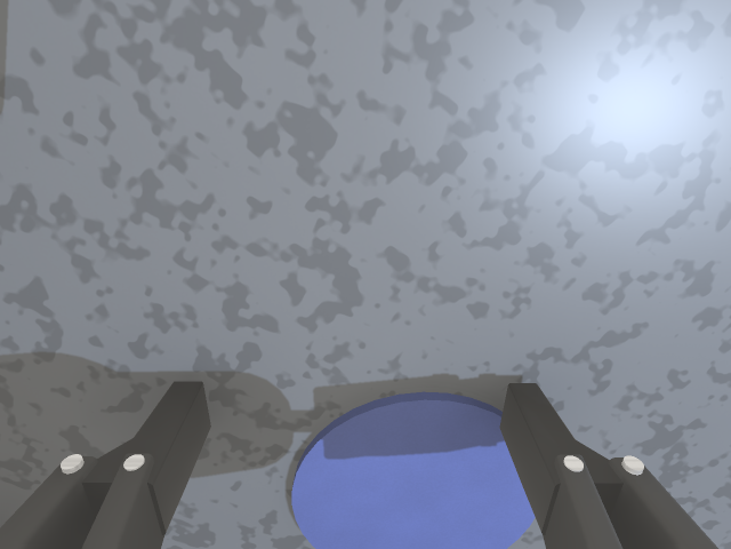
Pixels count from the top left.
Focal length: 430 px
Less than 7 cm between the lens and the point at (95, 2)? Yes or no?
No.
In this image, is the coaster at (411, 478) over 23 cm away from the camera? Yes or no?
No.
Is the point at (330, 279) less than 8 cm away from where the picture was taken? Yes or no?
No.
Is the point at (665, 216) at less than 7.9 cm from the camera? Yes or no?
No.
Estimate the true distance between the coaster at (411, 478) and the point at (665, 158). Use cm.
12.9 cm.
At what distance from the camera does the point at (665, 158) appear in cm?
11.6 cm.
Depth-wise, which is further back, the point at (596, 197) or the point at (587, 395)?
The point at (587, 395).
